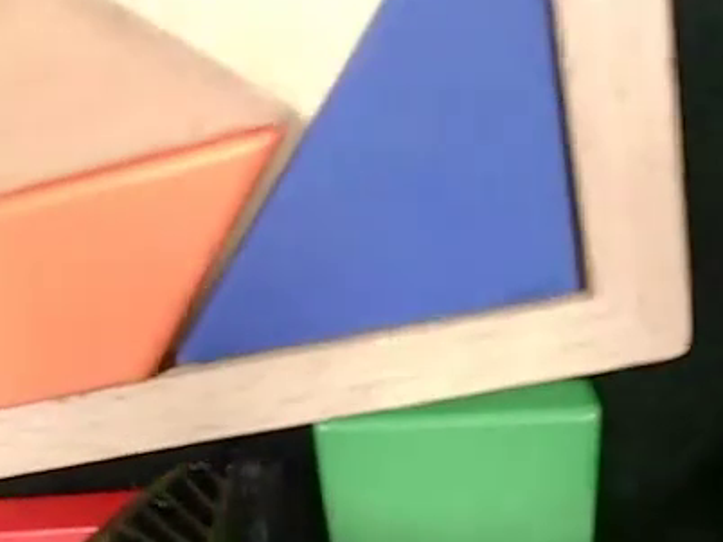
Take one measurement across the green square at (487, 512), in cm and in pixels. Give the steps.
Actual size: about 3.7 cm
Edges: (330, 535), (594, 497)
Apparent size = sqrt((594 - 330)^2 + (535 - 497)^2) = 267 px
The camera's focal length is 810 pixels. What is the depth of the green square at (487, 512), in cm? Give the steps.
Distance = focal length * actual size / apparent size = 810 * 3.7 / 267 = 11.2 cm
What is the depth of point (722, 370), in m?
0.111
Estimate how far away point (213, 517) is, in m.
0.107
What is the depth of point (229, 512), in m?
0.109
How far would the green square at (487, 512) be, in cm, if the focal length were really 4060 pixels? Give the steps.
Distance = focal length * actual size / apparent size = 4060 * 3.7 / 267 = 56.3 cm
